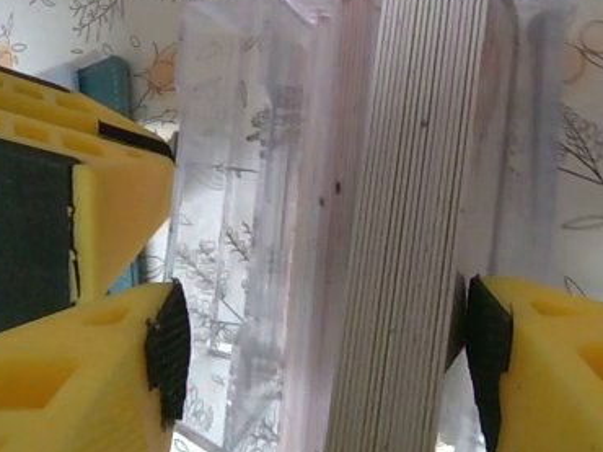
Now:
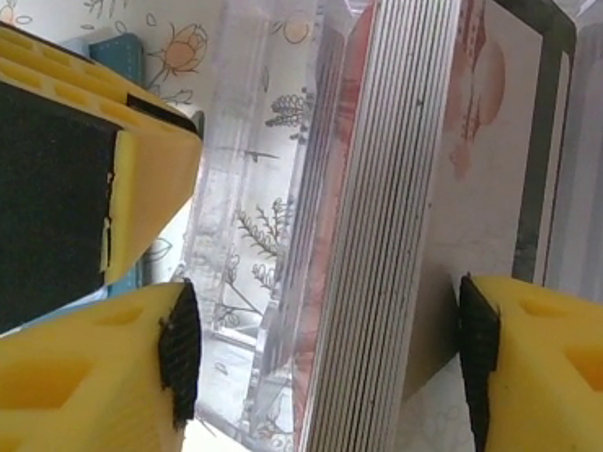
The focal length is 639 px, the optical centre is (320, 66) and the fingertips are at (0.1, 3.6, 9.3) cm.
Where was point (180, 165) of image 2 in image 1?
[149, 190]
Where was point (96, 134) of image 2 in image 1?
[52, 170]
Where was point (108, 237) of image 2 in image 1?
[75, 268]
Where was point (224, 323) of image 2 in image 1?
[218, 339]
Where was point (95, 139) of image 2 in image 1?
[51, 175]
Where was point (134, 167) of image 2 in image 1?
[96, 198]
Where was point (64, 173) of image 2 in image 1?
[23, 211]
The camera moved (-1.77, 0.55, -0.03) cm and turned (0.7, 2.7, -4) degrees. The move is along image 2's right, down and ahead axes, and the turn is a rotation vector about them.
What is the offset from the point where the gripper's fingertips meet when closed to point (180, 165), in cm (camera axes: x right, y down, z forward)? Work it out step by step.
Match in image 1: (149, 190)
Lens distortion: small
Without the rotation = (149, 190) rotated by (-0.7, -2.7, 4) degrees = (107, 186)
Parallax in x = 107 - 180 = -73 px
Pixels from centre = 107 - 320 = -213 px
Depth = (focal length * move right - pixels from centre * move ahead) / parallax = (639 * (-1.77) - (-213) * (-0.03)) / (-73) = (-1131.03 - 6.39) / (-73) = -1137.42 / (-73) = 15.6 cm
Right of the camera = (x - centre x) * depth / focal length = (180 - 320) * 15.6 / 639 = -3.4 cm
Down from the camera = (y - centre y) * depth / focal length = (165 - 66) * 15.6 / 639 = 2.4 cm
From the fingertips = (right, down, depth) - fingertips = (-3.4, 2.4, 15.6) - (0.1, 3.6, 9.3) = (-3.5, -1.2, 6.3) cm
Between the fingers? no
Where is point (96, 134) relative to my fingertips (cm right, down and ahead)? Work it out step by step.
Match in image 1: (52, 170)
Lens distortion: small
Without the rotation = (52, 170) rotated by (-0.7, -2.7, 4) degrees = (8, 160)
Parallax in x = 8 - 96 = -88 px
Pixels from centre = 8 - 320 = -312 px
Depth = (focal length * move right - pixels from centre * move ahead) / parallax = (639 * (-1.77) - (-312) * (-0.03)) / (-88) = (-1131.03 - 9.36) / (-88) = -1140.39 / (-88) = 13.0 cm
Right of the camera = (x - centre x) * depth / focal length = (96 - 320) * 13.0 / 639 = -4.6 cm
Down from the camera = (y - centre y) * depth / focal length = (134 - 66) * 13.0 / 639 = 1.4 cm
From the fingertips = (right, down, depth) - fingertips = (-4.6, 1.4, 13.0) - (0.1, 3.6, 9.3) = (-4.7, -2.2, 3.7) cm
Between the fingers? no
